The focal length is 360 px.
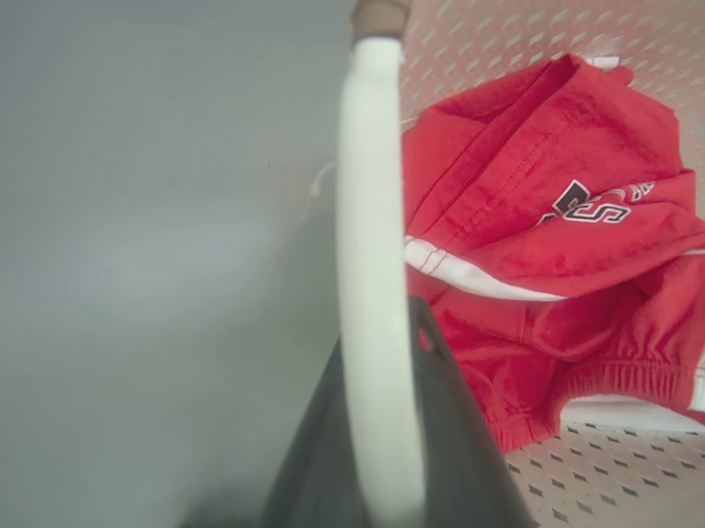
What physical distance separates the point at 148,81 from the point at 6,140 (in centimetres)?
11.3

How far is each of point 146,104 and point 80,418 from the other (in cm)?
22.4

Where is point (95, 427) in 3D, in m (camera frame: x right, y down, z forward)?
(-0.171, 0.110, 0.252)

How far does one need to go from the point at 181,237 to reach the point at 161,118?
9.3cm

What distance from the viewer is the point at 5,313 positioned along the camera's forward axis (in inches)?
10.19

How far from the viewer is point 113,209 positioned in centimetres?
26.4

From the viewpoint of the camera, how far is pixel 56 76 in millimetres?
279

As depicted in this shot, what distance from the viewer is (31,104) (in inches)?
11.14

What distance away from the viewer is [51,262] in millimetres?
259

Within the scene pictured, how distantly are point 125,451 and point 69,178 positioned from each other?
19.2 cm

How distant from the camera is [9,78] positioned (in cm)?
29.0

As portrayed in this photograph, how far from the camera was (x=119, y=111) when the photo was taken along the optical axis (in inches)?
11.06

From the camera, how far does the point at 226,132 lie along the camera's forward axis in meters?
0.276

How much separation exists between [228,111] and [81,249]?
0.138 meters

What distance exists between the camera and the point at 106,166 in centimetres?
27.2

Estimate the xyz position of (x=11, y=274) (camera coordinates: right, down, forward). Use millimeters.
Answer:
(-229, 7, 261)

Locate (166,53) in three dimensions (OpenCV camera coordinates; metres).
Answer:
(-0.139, -0.158, 0.289)

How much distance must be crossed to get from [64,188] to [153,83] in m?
0.098
